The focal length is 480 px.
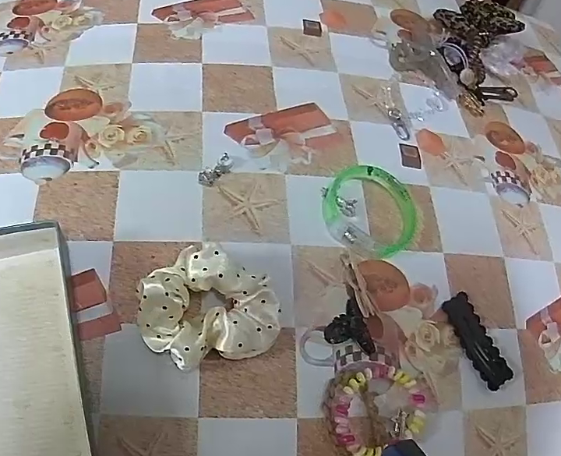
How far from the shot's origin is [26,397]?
27.2 centimetres

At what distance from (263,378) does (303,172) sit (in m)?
0.172

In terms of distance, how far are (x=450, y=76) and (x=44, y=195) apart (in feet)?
1.333

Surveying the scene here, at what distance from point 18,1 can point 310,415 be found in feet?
1.720

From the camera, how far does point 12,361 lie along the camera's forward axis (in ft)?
0.924

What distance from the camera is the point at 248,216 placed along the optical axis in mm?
372

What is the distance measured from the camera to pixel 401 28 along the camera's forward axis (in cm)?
52.2

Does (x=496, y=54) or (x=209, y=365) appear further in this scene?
(x=496, y=54)

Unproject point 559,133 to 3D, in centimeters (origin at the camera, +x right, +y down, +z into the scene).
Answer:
(34.2, -12.4, 50.6)

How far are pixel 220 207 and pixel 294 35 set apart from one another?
228 mm

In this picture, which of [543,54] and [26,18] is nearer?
[26,18]

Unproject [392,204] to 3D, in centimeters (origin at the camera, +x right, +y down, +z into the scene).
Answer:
(9.5, -2.1, 40.2)

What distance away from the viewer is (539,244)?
1.377 feet

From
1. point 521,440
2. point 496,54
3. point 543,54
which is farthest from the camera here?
point 543,54

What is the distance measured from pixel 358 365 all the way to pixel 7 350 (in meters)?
0.249

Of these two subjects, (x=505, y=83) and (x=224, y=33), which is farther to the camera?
(x=505, y=83)

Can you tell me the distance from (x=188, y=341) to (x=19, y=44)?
1.198 feet

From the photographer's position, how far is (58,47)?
16.86 inches

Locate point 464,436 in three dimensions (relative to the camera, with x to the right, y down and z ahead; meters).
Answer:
(0.146, 0.147, 0.321)

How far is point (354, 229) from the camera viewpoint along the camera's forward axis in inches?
15.06

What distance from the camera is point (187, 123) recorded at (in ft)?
1.326

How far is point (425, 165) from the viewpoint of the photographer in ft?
1.412

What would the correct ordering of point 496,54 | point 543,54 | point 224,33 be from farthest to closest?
point 543,54 > point 496,54 > point 224,33
